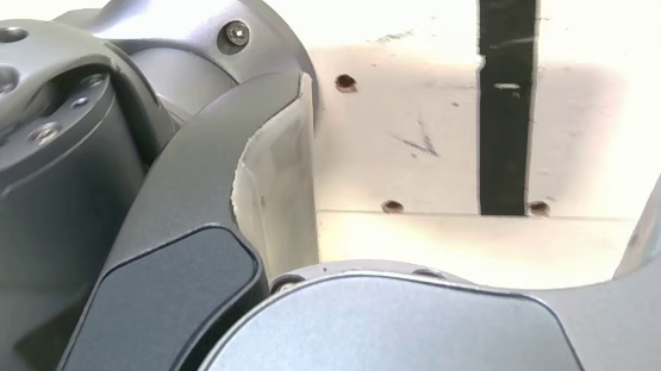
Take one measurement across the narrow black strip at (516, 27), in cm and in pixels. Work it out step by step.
Actual size ≈ 2.0 cm
Endpoints: (479, 26), (538, 29)
Size in the image = √((538 - 479)² + (29 - 26)²) = 59 px
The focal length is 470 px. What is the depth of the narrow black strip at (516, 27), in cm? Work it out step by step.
Distance = focal length · actual size / size in the image = 470 · 2.0 / 59 = 15.9 cm
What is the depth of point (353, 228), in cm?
24.1
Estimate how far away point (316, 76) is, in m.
0.195
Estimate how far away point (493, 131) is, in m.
0.191
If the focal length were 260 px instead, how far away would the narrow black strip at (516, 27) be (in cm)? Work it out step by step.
Distance = focal length · actual size / size in the image = 260 · 2.0 / 59 = 8.8 cm
